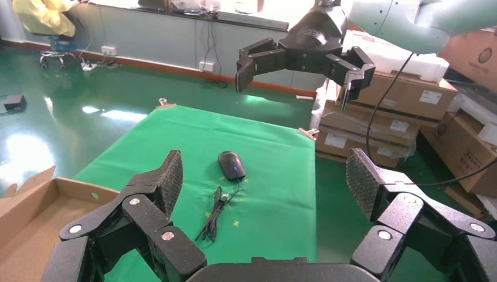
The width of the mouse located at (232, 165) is 6 cm.
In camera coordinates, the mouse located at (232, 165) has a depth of 70 cm.
